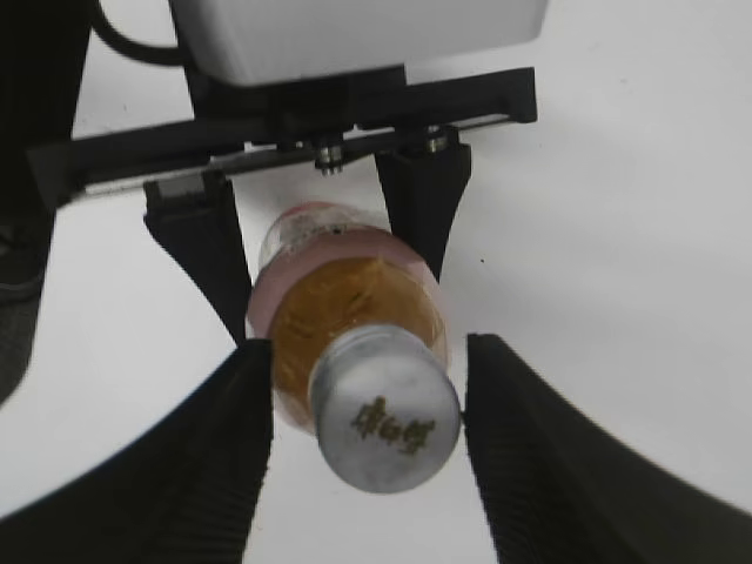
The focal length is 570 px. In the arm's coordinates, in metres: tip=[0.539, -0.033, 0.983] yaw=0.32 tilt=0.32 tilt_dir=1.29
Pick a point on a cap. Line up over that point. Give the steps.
Cap: at (384, 424)
Where the gripper would land: (373, 381)
Error right in the picture ≈ -0.002 m
Error up in the picture ≈ 0.000 m
Picture right, in the arm's axes = (cos(yaw), sin(yaw)) = (cos(0.32), sin(0.32)) = (0.949, 0.315)
Picture up, in the arm's axes = (-sin(yaw), cos(yaw)) = (-0.315, 0.949)
Move = error right × picture right + error up × picture up = -0.002 × (0.949, 0.315) + 0.000 × (-0.315, 0.949) = (-0.002, -0.001) m
Goal = tip + move = (0.539, -0.033) + (-0.002, -0.001) = (0.537, -0.034) m
Distance to move = √((-0.002)² + (-0.001)²) = 0.002 m
Lined up already (within 0.02 m)? 0.002 < 0.02, so yes
